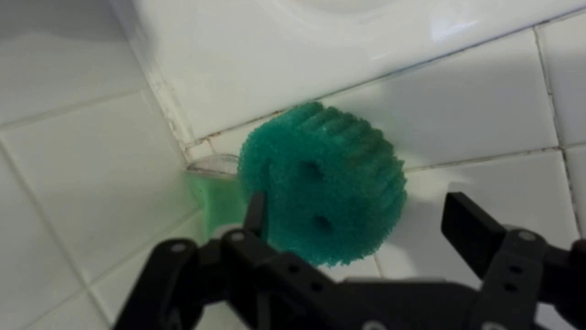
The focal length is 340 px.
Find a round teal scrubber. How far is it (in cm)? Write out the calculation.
Location: (327, 183)
Edge pixels: (285, 112), (366, 255)
Apparent size = √((366 − 285)² + (255 − 112)²) = 164 px
True size ≈ 8.9 cm
Distance from the camera = focal length × true size / apparent size = 340 × 8.9 / 164 = 18.5 cm
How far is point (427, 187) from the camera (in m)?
0.19
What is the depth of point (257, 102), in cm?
23.5
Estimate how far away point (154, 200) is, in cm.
25.4
